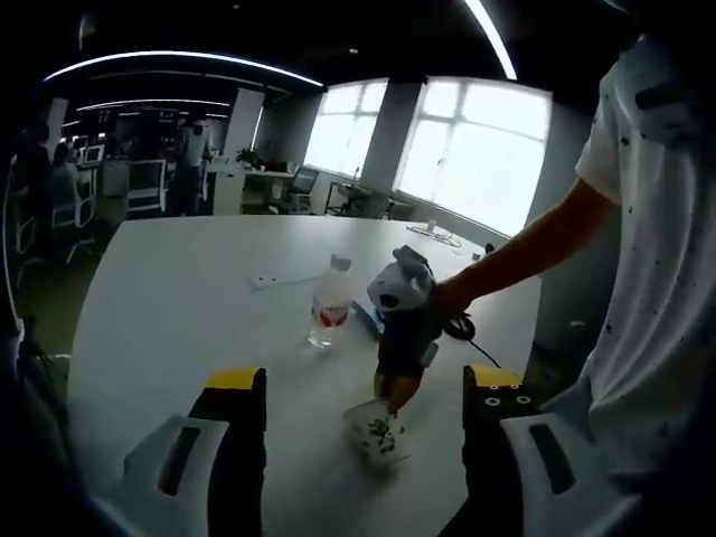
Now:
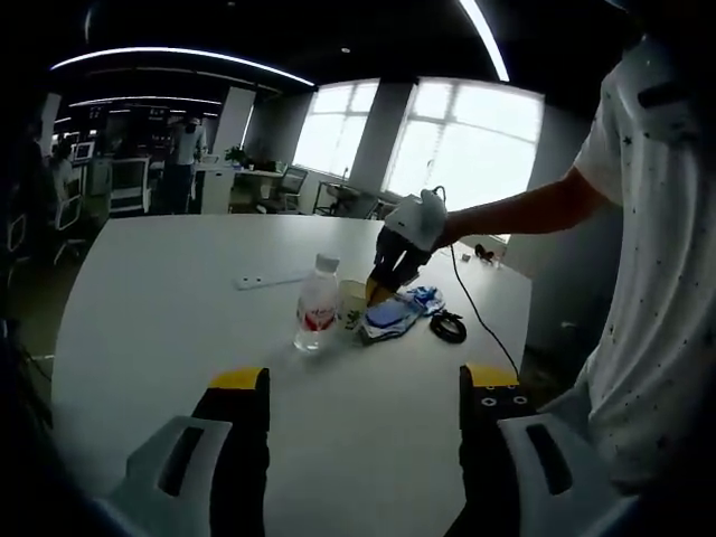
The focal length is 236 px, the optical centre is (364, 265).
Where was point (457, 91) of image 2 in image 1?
[465, 90]
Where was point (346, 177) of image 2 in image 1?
[357, 177]
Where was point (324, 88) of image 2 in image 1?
[334, 89]
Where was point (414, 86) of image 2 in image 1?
[423, 86]
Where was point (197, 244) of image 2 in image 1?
[212, 245]
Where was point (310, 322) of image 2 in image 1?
[325, 319]
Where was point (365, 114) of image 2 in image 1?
[375, 114]
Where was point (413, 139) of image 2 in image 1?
[423, 138]
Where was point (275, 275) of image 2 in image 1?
[290, 275]
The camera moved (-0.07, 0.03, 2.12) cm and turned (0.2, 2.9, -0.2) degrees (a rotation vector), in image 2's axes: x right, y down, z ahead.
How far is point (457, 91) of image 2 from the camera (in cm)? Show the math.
Match in image 1: (465, 90)
Lens distortion: too large to triangulate
Depth by eye ≈ 219.0 cm
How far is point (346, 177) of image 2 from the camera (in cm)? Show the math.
Match in image 1: (357, 177)
Lens distortion: small
Corrected for the turn = (357, 177) rotated by (-0.2, -2.9, 0.2) degrees = (345, 178)
Parallax in x = 345 - 346 = -1 px, too small to triangulate
Depth by eye ≈ 347.3 cm
